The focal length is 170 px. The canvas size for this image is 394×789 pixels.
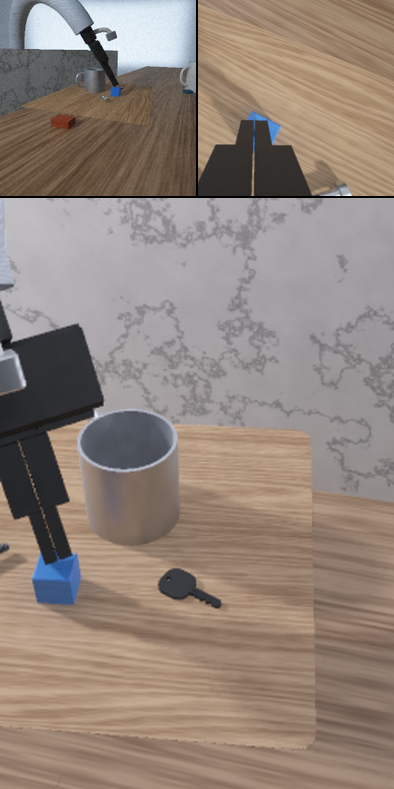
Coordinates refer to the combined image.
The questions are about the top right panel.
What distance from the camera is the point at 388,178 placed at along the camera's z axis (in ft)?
0.61

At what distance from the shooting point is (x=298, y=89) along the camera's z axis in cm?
19.9

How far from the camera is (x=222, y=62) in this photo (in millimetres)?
194

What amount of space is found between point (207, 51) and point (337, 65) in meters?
0.16

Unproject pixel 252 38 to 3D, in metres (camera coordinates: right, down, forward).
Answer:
(-0.058, -0.080, 0.211)

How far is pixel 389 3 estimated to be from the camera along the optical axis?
0.26m

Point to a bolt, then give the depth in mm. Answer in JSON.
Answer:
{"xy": [334, 194], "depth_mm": 162}

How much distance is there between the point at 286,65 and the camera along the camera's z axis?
20.6 cm

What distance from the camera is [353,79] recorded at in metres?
0.21

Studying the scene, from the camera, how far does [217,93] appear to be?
18.1 cm

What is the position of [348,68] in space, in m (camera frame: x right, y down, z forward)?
(0.059, -0.037, 0.217)

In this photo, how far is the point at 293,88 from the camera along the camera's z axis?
0.20 m
